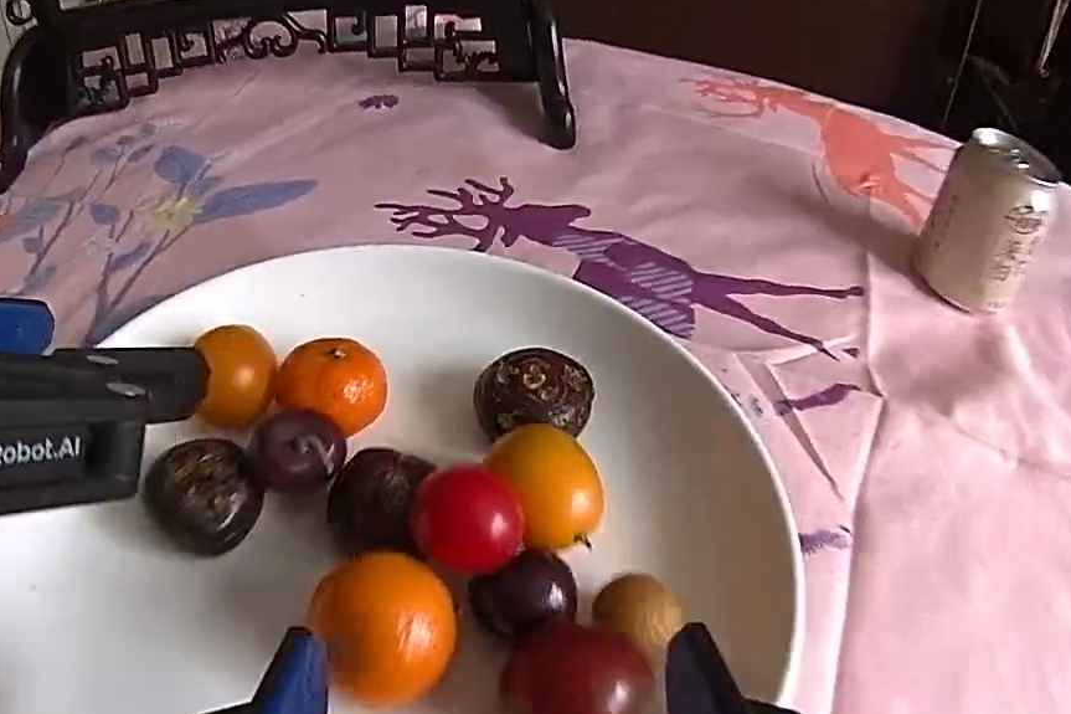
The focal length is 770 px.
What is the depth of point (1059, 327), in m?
0.352
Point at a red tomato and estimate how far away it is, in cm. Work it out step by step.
Position in the image: (467, 518)
Edge pixels: (410, 521), (525, 521)
Apparent size = 525 - 410 = 115 px
Actual size ≈ 3.1 cm
Depth = focal length · actual size / apparent size = 770 · 3.1 / 115 = 20.8 cm
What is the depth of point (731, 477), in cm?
24.0
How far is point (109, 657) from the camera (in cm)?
20.7
